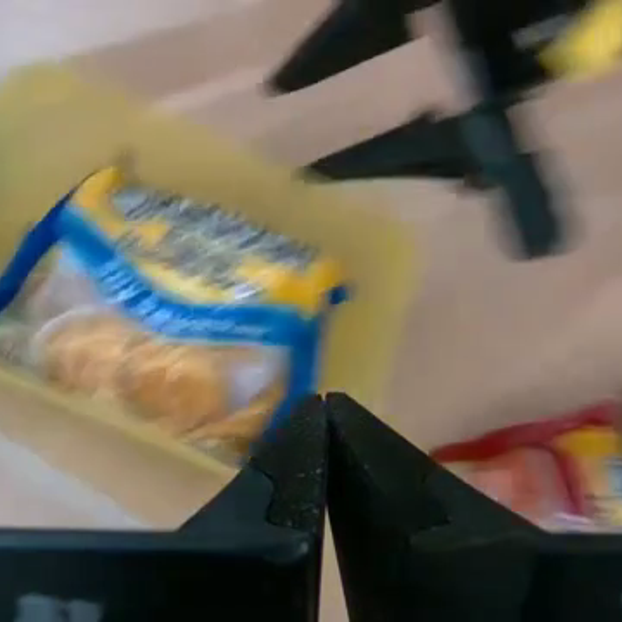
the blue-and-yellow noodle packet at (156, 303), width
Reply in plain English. Maybe 9.7 cm.
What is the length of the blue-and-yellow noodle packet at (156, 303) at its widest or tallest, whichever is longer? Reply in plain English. 13.9 cm or so.
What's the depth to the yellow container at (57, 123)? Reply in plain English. 25.0 cm, roughly.
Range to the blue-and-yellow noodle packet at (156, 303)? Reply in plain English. That's 23.6 cm.
